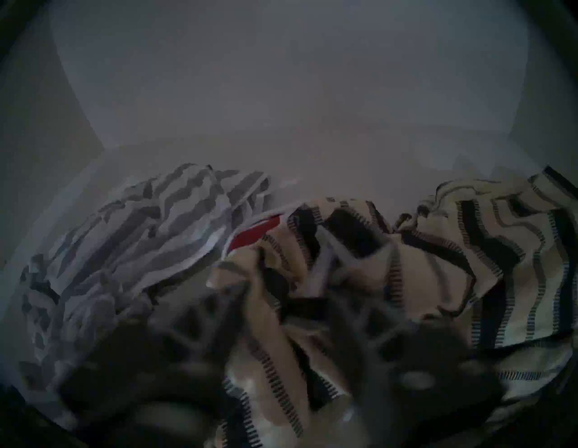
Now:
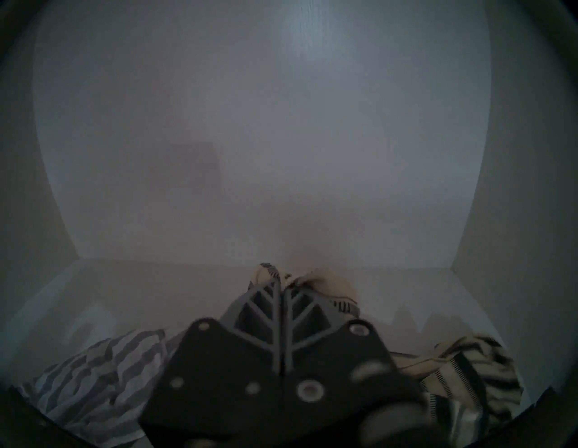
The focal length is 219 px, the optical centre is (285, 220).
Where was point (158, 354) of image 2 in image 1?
[207, 178]
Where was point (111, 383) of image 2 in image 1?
[151, 216]
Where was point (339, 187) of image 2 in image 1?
[397, 18]
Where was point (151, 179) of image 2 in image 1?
[175, 31]
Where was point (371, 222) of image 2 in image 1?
[431, 65]
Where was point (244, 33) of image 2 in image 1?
out of view
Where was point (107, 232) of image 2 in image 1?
[131, 110]
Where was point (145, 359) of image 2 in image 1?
[192, 184]
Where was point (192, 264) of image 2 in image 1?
[226, 132]
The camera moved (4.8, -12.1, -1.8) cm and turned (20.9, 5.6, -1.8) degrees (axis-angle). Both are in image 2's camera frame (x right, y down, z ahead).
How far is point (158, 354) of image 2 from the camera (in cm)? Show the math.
In image 1: (207, 178)
Lens distortion: too large to triangulate
Depth by eye ~ 22.8 cm
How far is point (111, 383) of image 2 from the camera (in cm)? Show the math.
In image 1: (151, 216)
Lens distortion: too large to triangulate
Depth by eye ~ 19.0 cm
